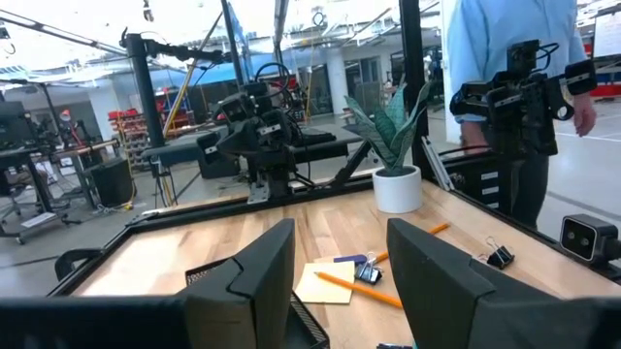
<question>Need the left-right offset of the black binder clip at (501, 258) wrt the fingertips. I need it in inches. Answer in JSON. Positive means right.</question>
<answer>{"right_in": 9.0}</answer>
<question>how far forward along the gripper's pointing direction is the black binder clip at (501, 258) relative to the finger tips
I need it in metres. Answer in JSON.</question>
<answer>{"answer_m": 0.242}</answer>
